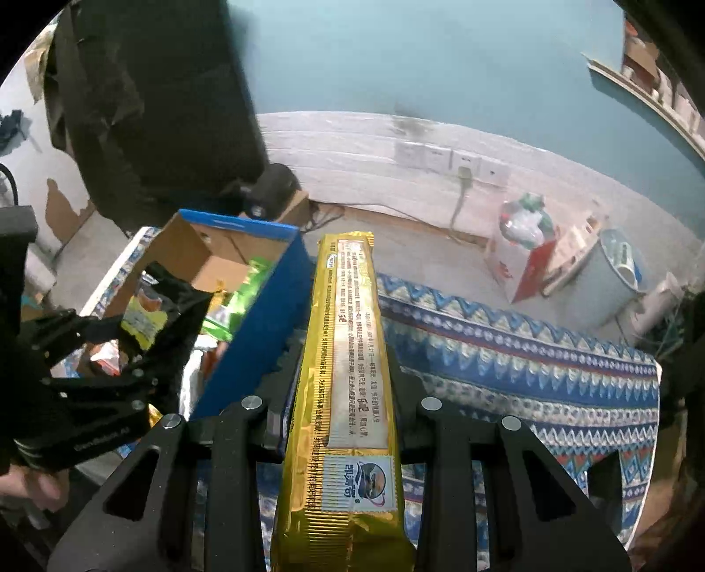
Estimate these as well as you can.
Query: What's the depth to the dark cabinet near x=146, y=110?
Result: Around 44.3cm
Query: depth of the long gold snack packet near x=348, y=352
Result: Around 9.8cm
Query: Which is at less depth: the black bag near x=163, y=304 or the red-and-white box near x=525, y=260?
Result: The black bag
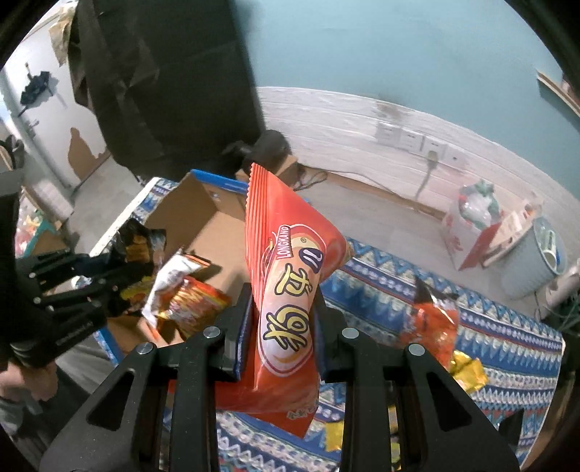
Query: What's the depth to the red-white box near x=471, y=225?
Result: Around 47.2cm
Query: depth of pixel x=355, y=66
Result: Around 53.2cm
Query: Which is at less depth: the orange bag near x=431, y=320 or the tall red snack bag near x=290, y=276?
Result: The tall red snack bag
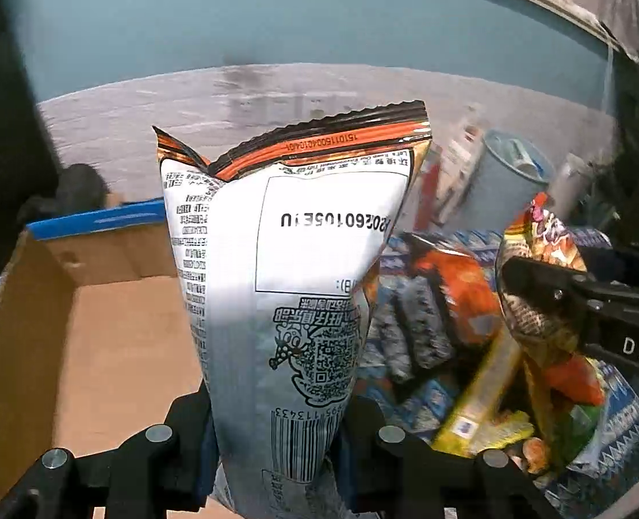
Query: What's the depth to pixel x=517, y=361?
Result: Around 30.2cm
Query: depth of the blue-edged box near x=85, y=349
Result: Around 30.3cm
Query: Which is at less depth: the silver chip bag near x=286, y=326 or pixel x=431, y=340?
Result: The silver chip bag near x=286, y=326
